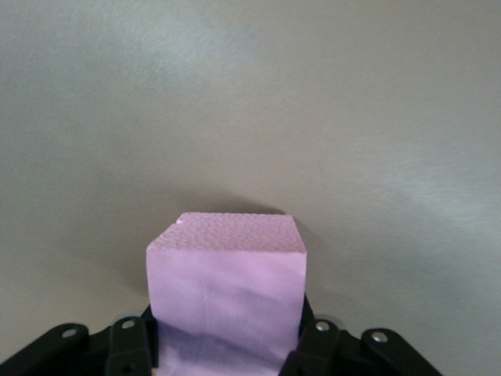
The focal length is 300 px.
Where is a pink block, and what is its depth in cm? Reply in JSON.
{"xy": [227, 273], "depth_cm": 11.3}
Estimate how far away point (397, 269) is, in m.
0.168
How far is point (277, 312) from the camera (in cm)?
11.6
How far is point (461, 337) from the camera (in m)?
0.173
